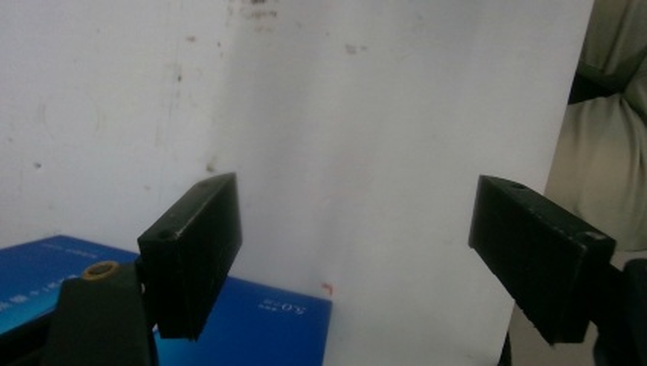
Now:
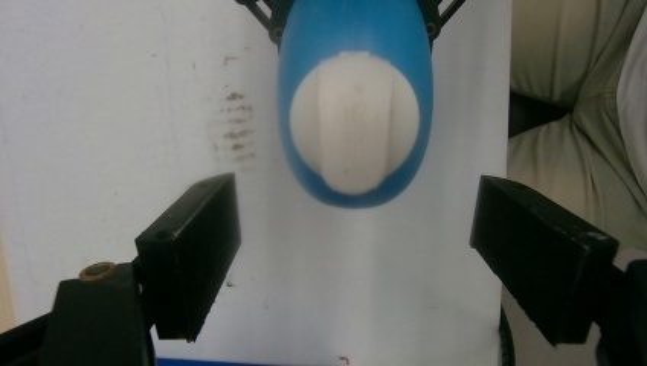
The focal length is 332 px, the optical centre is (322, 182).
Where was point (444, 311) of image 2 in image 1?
[462, 251]
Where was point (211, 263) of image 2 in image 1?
on the gripper
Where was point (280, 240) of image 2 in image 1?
[287, 131]
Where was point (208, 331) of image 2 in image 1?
hidden
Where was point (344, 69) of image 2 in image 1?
moved
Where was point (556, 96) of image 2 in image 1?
[610, 70]
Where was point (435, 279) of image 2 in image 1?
[459, 210]
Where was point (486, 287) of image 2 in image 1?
hidden
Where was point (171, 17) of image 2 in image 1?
out of view
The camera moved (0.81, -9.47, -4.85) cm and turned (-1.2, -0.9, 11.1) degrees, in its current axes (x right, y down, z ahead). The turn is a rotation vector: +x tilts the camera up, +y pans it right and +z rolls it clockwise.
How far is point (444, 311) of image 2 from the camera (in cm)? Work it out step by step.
Same point in image 1: (462, 251)
Lens distortion: small
Without the rotation = (462, 251) rotated by (1.2, 0.9, -11.1) degrees = (478, 215)
Parallax in y = 215 - 311 = -96 px
Pixels from centre = 215 - 182 = 33 px
Depth = (focal length * move down - pixels from centre * move ahead) / parallax = (332 * (-9.47) - 33 * (-4.85)) / (-96) = (-3144.04 - (-160.05)) / (-96) = -2983.99 / (-96) = 31.1 cm
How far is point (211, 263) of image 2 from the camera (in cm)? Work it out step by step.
Same point in image 1: it moves with the camera, so can't triangulate
Estimated depth ≈ 8.5 cm
